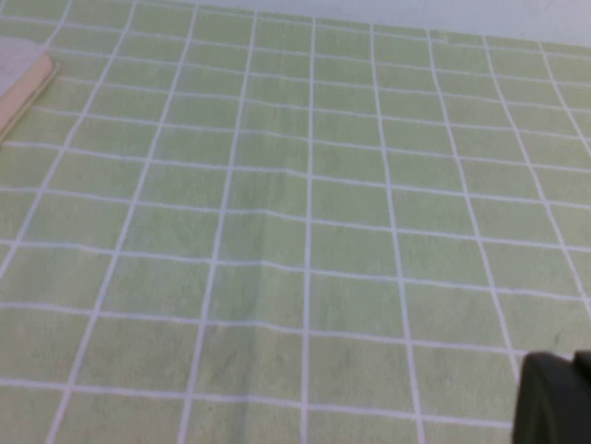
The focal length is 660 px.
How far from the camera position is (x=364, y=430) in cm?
26.8

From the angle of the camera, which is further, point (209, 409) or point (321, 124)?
point (321, 124)

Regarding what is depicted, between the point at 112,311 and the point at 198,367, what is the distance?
49 millimetres

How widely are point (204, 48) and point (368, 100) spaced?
0.421 ft

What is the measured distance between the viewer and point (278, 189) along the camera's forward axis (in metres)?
0.381

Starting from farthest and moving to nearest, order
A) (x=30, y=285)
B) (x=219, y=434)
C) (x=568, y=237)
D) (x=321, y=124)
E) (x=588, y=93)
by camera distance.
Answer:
(x=588, y=93)
(x=321, y=124)
(x=568, y=237)
(x=30, y=285)
(x=219, y=434)

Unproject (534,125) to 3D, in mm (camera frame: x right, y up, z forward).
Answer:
(166, 67, 466)

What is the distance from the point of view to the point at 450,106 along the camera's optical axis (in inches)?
18.63

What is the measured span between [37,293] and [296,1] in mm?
347

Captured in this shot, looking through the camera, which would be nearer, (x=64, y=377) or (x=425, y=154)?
(x=64, y=377)

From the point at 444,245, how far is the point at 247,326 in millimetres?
123

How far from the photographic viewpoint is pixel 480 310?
32.6cm

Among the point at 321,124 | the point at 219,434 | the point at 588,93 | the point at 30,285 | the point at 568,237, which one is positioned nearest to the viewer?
the point at 219,434

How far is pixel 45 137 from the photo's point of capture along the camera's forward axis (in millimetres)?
390

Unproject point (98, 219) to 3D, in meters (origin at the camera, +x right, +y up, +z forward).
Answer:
(-0.101, 0.001, 0.344)

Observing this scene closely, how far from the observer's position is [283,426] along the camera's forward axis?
0.265m

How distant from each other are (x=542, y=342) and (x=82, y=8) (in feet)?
1.340

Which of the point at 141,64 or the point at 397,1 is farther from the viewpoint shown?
the point at 397,1

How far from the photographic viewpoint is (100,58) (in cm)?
46.4

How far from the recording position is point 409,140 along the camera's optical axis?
435 mm

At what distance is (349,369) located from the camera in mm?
290

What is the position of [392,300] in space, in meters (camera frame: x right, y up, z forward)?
(0.047, -0.038, 0.325)

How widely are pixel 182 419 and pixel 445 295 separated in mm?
143
